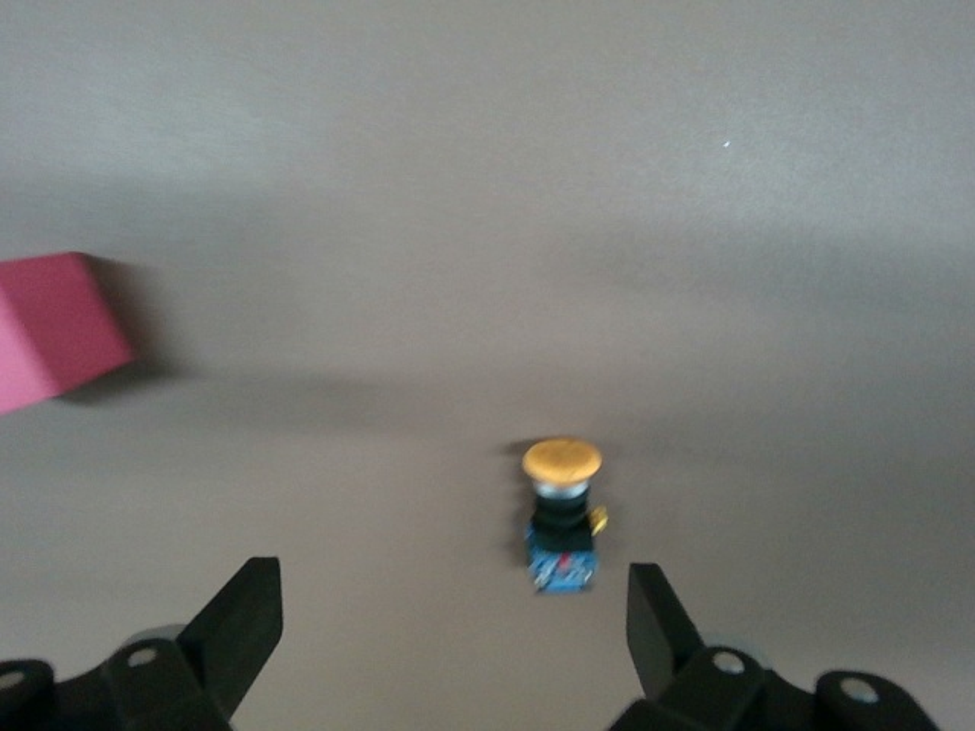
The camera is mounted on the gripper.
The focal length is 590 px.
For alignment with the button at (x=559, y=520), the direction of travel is right.
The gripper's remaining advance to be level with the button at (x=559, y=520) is 141 mm.
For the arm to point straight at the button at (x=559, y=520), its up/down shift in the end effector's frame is 27 mm down.
